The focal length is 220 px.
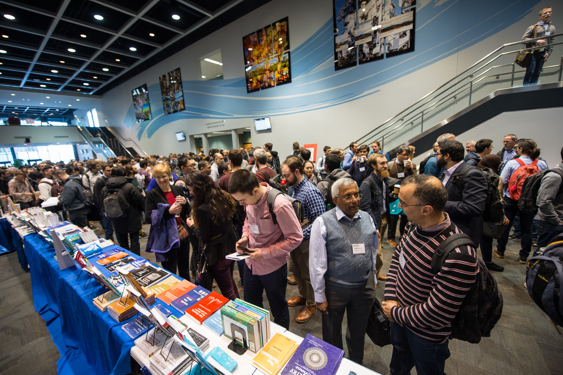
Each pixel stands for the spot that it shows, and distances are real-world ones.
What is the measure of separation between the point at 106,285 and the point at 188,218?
804 mm

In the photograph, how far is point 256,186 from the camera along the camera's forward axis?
62.1 inches

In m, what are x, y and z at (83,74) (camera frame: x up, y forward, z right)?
(7.78, 14.98, -13.63)

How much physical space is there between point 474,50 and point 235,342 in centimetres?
764

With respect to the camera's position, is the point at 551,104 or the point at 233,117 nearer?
the point at 551,104

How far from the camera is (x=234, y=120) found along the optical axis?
10492mm

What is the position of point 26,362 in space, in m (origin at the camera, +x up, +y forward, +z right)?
(-1.68, 2.09, -2.46)

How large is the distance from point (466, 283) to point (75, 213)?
5757 mm

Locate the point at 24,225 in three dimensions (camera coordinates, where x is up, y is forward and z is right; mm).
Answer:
(-656, 3748, -4424)

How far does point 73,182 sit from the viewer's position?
13.4ft

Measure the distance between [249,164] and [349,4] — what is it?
5698 mm

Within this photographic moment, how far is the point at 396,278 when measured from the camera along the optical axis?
1.38m

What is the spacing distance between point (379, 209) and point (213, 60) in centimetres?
1259

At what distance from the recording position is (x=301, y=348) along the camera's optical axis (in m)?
1.09

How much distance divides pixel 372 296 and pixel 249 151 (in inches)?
225

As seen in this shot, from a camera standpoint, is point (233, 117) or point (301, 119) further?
point (233, 117)

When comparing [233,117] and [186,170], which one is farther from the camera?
[233,117]

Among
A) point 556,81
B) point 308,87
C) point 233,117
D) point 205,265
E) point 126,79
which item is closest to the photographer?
point 205,265

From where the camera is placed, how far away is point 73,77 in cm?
1503

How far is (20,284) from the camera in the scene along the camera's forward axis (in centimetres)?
345

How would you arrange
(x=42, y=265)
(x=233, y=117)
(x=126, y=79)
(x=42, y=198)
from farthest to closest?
(x=126, y=79) > (x=233, y=117) > (x=42, y=198) > (x=42, y=265)

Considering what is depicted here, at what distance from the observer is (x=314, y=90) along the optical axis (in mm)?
7910

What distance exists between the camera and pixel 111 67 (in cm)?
1418
